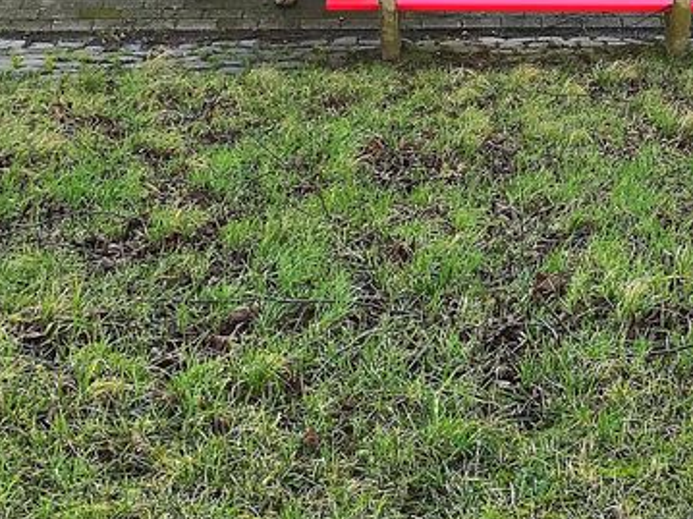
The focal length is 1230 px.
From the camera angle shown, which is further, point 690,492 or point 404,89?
point 404,89

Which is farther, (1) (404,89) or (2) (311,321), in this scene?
(1) (404,89)

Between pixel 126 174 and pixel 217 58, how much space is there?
1820mm

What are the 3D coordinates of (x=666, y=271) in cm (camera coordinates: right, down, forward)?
(139, 5, 522)

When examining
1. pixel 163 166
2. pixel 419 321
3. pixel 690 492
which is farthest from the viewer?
pixel 163 166

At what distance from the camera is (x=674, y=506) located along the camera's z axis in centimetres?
407

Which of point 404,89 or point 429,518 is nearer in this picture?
point 429,518

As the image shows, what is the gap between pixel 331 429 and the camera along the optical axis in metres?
4.60

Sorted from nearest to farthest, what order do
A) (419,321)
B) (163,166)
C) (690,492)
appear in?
1. (690,492)
2. (419,321)
3. (163,166)

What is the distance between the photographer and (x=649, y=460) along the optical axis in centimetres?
427

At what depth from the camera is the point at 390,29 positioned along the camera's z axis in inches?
299

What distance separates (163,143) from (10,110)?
998 mm

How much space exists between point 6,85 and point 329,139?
6.73ft

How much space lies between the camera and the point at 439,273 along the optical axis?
534 centimetres

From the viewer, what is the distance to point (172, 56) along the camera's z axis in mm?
7897

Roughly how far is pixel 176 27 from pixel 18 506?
4521 millimetres

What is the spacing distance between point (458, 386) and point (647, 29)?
13.7ft

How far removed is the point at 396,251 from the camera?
5.54 m

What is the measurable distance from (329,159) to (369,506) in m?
2.51

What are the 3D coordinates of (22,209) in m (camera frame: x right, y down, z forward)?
(-1.46, -0.23, 6.10)

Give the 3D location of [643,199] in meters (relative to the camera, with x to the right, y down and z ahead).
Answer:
(1.41, -0.29, 5.75)

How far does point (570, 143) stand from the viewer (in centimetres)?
635

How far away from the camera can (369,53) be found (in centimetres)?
785
